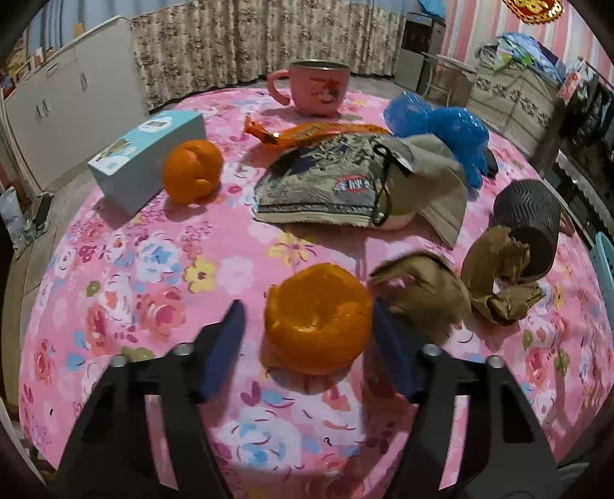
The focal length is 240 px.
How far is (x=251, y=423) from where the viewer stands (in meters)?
0.086

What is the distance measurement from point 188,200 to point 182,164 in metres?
0.029

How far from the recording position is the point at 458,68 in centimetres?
153.2

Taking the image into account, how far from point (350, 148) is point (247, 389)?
0.569ft

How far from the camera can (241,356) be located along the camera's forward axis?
0.107 metres

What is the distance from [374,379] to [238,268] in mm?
99

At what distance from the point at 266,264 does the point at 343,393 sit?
86 millimetres

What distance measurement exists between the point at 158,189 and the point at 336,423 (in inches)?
8.52

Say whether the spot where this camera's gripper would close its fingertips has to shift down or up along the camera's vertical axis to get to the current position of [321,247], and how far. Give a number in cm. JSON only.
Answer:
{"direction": "up", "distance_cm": 3.3}

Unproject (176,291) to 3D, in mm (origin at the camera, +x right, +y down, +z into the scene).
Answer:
(-79, 29, 126)

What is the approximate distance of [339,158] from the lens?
6.60 inches

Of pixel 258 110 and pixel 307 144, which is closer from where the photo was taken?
pixel 307 144

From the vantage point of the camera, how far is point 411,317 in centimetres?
10.7

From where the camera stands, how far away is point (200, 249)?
14.6 cm

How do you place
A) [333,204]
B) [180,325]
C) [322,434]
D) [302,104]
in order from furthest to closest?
[302,104] → [333,204] → [180,325] → [322,434]

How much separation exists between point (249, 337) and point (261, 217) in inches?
3.33

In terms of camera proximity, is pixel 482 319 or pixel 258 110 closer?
pixel 482 319

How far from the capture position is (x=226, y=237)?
153mm

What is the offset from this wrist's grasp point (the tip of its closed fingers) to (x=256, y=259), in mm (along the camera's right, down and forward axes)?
(-31, -25, 13)

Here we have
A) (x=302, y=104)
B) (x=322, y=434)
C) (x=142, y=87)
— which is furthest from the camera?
(x=142, y=87)

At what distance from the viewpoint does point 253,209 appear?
0.170 metres

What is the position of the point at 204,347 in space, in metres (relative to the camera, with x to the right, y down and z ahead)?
(-0.037, 0.037, 0.075)

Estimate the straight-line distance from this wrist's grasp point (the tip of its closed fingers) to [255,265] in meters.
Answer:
0.039

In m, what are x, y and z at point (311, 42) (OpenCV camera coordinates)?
(0.048, -1.987, 1.710)

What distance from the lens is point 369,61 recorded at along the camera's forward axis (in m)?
2.064

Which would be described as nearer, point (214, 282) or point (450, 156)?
point (214, 282)

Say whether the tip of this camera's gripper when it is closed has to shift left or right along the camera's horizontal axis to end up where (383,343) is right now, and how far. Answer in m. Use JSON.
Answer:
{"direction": "right", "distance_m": 0.033}
